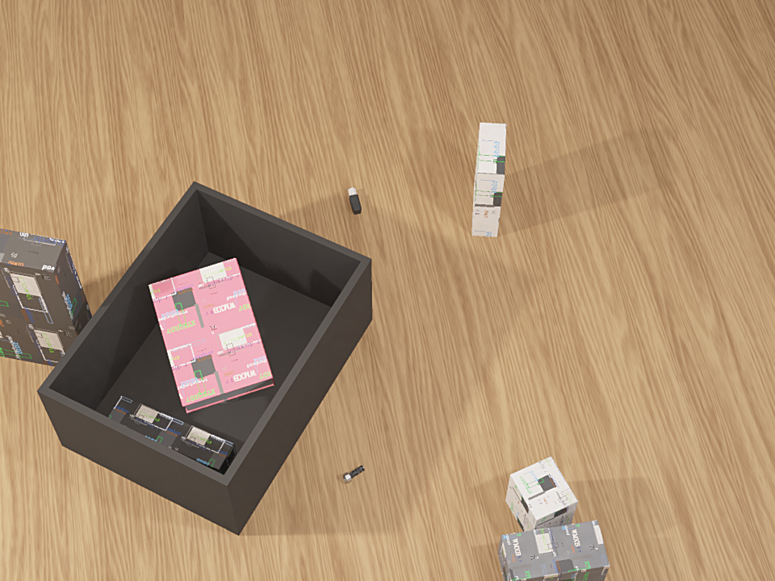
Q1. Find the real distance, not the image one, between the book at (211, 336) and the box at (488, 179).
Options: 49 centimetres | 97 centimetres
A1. 49 centimetres

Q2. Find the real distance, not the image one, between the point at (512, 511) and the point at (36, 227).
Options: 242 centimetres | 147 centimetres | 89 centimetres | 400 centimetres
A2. 89 centimetres

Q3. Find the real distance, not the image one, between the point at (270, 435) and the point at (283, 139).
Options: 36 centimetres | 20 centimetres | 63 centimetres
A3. 63 centimetres

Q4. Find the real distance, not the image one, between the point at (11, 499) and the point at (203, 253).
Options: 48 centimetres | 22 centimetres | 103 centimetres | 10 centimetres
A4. 48 centimetres

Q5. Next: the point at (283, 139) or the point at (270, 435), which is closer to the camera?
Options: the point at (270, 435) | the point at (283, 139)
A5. the point at (270, 435)

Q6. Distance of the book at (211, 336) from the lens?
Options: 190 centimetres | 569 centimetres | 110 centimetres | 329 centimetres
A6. 190 centimetres

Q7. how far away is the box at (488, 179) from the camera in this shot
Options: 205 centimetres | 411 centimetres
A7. 205 centimetres

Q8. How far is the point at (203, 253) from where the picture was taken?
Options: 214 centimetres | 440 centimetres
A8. 214 centimetres

